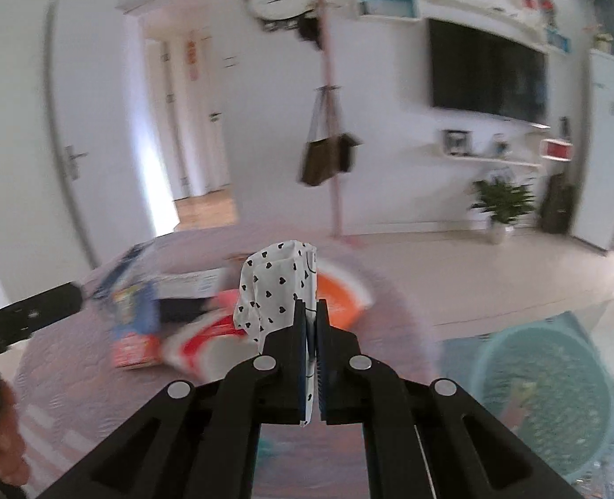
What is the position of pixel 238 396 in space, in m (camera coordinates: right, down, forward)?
(-0.018, 0.039, 0.063)

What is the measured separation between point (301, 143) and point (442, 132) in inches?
36.66

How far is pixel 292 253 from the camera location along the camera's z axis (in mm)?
142

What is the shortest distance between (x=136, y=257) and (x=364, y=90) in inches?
61.99

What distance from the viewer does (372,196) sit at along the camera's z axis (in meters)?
1.771

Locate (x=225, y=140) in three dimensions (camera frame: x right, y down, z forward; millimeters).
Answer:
(-538, -707, 1639)

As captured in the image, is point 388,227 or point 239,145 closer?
point 239,145

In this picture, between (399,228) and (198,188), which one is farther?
(198,188)

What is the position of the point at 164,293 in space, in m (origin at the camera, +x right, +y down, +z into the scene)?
(-0.165, 0.052, 0.284)

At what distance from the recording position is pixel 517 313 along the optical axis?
1083 millimetres

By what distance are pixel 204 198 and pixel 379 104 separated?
229.7cm

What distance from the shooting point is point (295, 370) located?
0.259 feet

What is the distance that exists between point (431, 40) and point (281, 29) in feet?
2.987

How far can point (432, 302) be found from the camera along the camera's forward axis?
1267 millimetres

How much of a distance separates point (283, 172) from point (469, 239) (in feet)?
4.542

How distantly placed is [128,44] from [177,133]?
1.469 meters

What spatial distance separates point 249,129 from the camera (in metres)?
1.588

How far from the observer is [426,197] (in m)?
1.738

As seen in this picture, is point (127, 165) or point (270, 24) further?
point (127, 165)

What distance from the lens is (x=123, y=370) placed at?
0.749ft

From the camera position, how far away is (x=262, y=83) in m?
1.429

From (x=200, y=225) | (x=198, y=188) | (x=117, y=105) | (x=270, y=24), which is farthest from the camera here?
(x=198, y=188)

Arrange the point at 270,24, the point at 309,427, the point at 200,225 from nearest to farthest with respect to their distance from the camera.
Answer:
the point at 309,427 → the point at 270,24 → the point at 200,225
